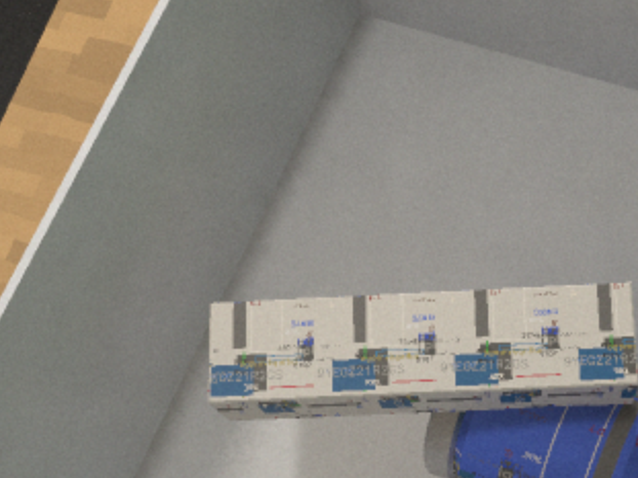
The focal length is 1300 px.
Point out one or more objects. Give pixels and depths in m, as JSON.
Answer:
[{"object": "jar", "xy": [550, 462], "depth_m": 0.550}, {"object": "box", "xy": [423, 351], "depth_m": 0.536}]

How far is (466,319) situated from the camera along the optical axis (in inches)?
21.15

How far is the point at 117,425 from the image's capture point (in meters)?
0.641

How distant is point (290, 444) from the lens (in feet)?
2.152

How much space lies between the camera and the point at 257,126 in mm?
678

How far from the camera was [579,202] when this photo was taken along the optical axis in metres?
0.667

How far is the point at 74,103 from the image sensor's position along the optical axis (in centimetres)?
77.9
